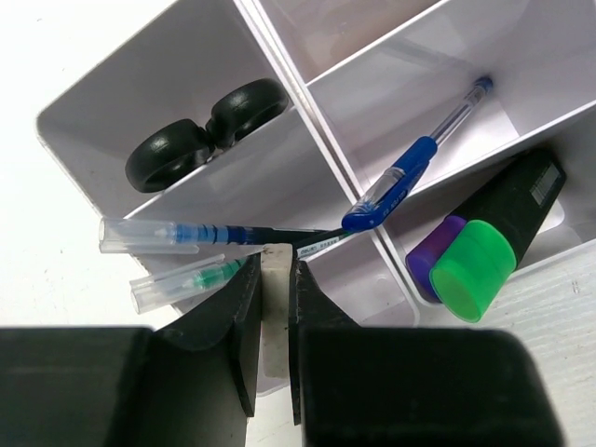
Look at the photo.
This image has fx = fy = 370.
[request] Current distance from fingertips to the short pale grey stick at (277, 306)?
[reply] about 2.3 centimeters
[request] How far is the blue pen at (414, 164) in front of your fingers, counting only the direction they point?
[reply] about 3.1 centimeters
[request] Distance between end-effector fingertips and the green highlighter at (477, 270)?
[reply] about 7.5 centimeters
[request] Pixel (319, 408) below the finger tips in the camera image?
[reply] yes
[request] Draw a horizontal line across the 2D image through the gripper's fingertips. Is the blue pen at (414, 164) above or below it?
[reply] above
